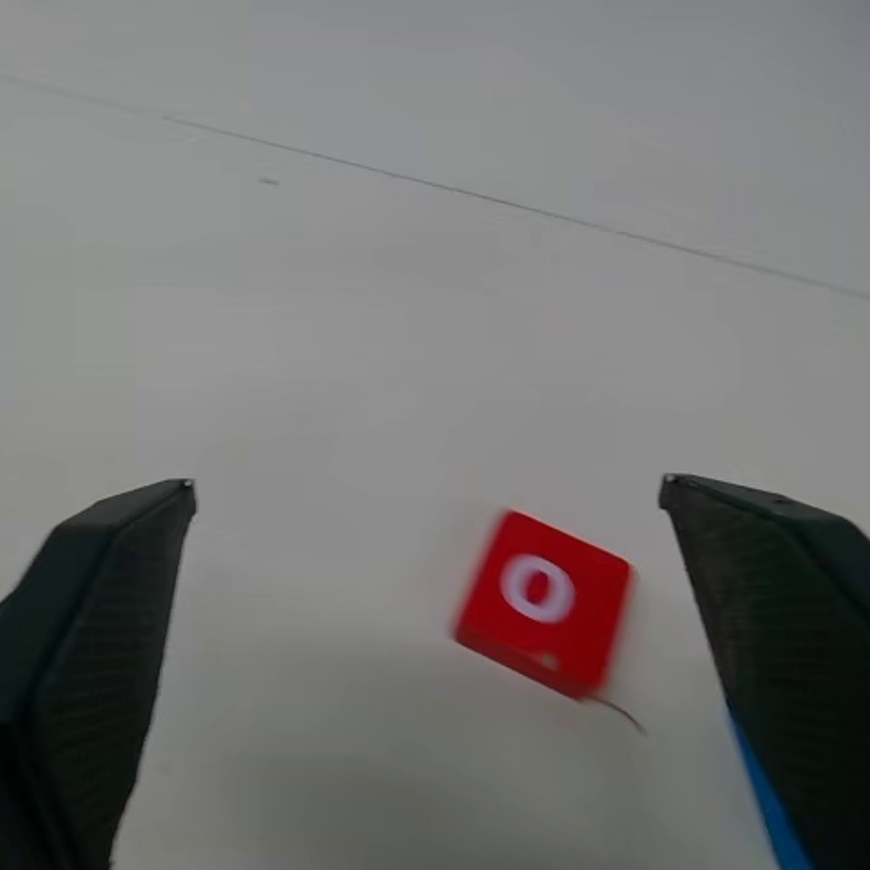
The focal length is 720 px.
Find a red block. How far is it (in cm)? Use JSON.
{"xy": [544, 606], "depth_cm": 15.3}
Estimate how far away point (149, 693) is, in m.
0.084
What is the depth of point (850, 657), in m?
0.065
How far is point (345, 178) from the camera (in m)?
0.275
